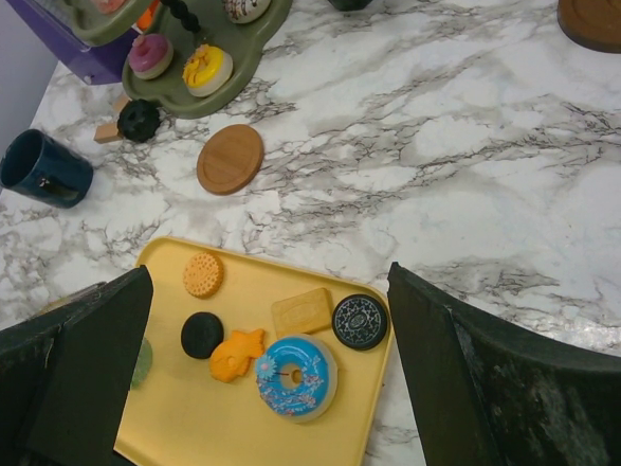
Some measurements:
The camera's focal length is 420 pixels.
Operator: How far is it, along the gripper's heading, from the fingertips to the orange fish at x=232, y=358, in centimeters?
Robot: 7.1 centimeters
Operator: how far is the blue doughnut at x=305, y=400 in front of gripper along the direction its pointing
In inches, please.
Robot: 0.8 inches
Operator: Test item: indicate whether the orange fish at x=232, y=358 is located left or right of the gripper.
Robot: Left
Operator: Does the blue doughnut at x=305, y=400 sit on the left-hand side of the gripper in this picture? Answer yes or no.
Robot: No
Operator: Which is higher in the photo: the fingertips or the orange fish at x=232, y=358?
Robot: The fingertips
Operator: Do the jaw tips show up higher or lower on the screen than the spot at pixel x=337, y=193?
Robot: Lower
